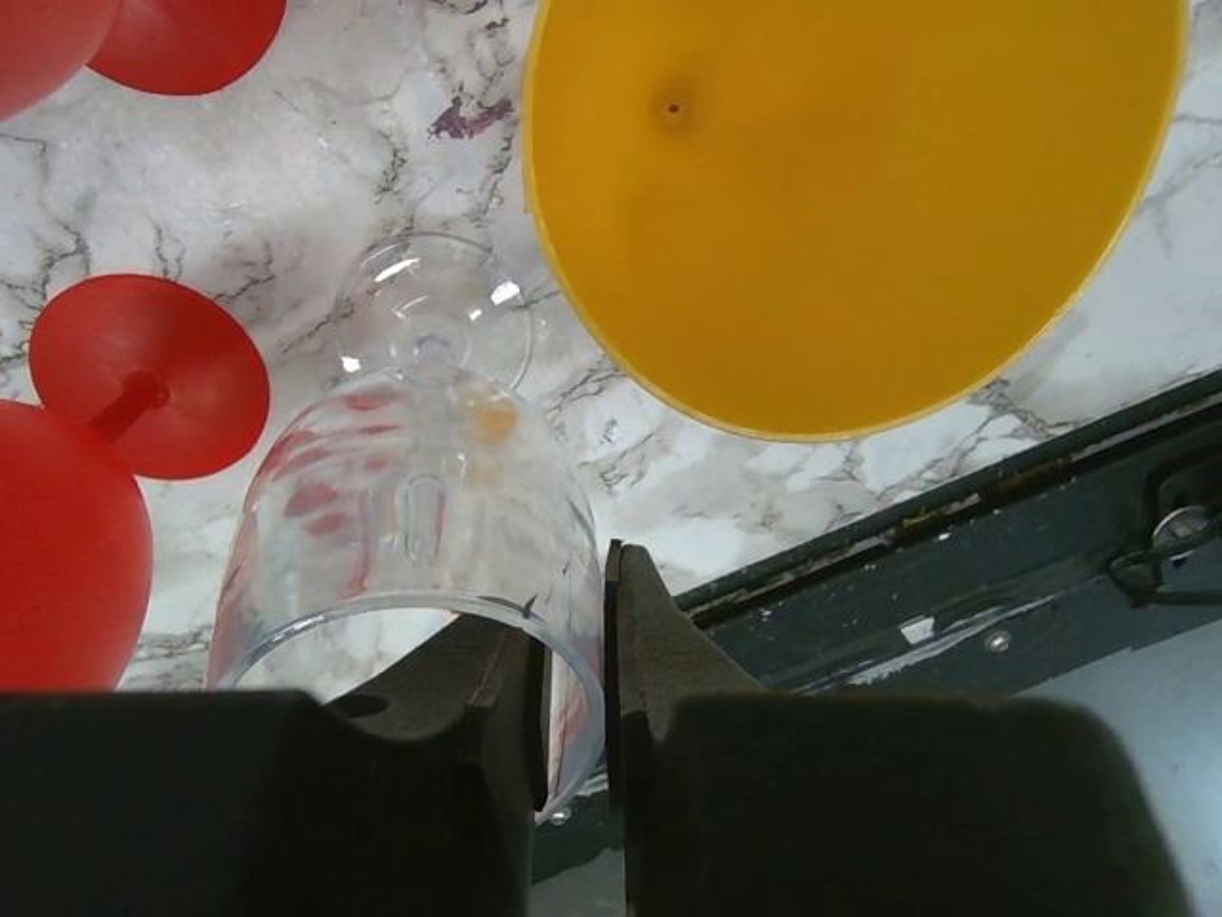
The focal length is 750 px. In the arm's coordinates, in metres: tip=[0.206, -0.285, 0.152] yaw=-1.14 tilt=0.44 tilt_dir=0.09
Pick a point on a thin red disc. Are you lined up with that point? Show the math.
Thin red disc: at (121, 333)
Going straight down, the gripper lands at: (538, 351)
Offset right in the image ≈ -0.137 m
Offset up in the image ≈ 0.013 m
Image right, in the arm's axes = (cos(yaw), sin(yaw)) = (cos(-1.14), sin(-1.14)) = (0.418, -0.909)
Image up, in the arm's axes = (-sin(yaw), cos(yaw)) = (0.909, 0.418)
Move = offset right × image right + offset up × image up = -0.137 × (0.418, -0.909) + 0.013 × (0.909, 0.418) = (-0.045, 0.130) m
Target = tip + move = (0.206, -0.285) + (-0.045, 0.130) = (0.161, -0.155) m
Length of the move = √((-0.045)² + 0.130²) = 0.138 m
Lined up (within 0.02 m)? 0.138 ≥ 0.02, so no
